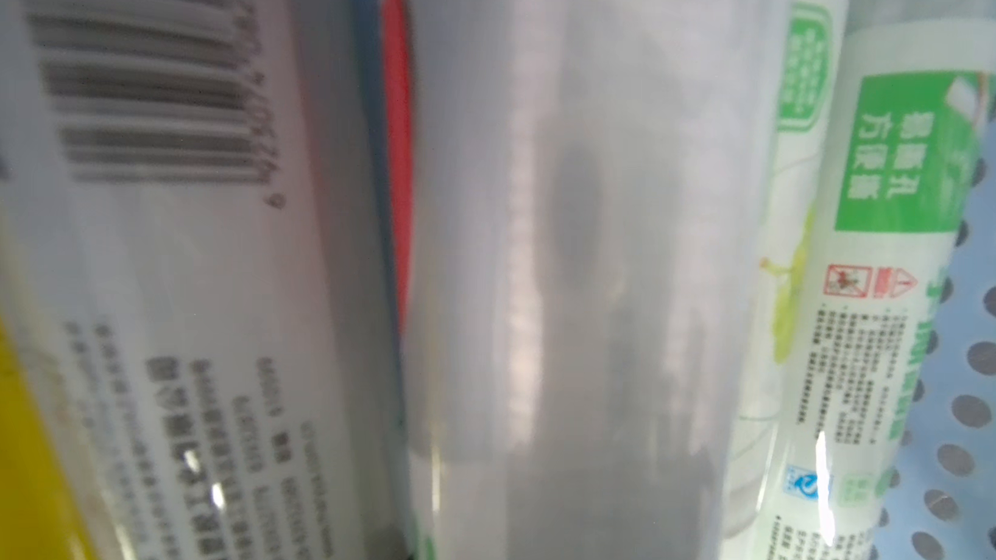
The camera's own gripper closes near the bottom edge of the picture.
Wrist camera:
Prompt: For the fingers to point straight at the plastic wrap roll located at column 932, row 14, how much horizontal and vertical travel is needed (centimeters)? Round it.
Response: Right: 8 cm, then up: 10 cm.

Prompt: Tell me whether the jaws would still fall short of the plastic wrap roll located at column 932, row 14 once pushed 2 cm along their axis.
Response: Yes.

